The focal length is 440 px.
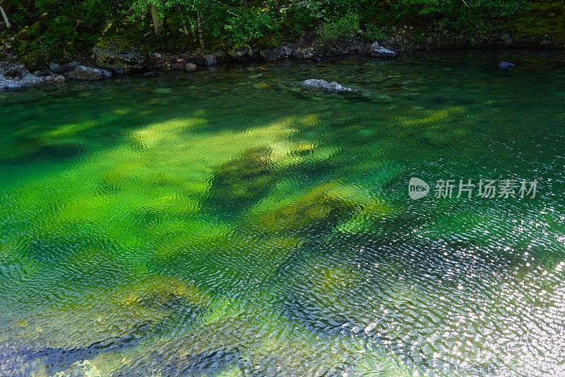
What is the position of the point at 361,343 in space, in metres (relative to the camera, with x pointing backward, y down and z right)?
(-3.04, 1.07, 0.55)

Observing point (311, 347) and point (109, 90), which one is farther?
point (109, 90)

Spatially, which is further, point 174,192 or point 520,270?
point 174,192

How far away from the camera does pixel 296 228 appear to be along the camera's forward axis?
446cm

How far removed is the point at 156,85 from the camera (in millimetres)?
11273

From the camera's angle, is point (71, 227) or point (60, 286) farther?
point (71, 227)

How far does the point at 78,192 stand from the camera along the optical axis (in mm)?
5609

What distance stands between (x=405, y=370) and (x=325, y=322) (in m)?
0.66

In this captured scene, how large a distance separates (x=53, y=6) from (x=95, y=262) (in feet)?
46.0

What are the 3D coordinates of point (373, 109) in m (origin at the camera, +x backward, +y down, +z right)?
(-8.20, -1.47, 1.69)

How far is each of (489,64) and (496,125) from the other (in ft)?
17.0

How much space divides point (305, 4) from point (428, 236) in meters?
12.0

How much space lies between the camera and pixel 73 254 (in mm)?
4293

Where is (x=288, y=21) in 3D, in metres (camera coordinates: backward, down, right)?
(-14.16, -5.36, 0.19)

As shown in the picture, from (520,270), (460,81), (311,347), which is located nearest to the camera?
(311,347)

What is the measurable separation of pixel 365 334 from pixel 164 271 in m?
1.87

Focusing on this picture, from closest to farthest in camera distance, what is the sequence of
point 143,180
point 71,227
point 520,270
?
point 520,270
point 71,227
point 143,180

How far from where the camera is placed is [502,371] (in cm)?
276

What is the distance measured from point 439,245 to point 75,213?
3.96m

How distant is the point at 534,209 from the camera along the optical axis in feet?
14.6

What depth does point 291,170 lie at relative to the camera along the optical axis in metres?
5.80

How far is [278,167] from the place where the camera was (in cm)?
594

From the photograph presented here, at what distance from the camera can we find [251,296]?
141 inches
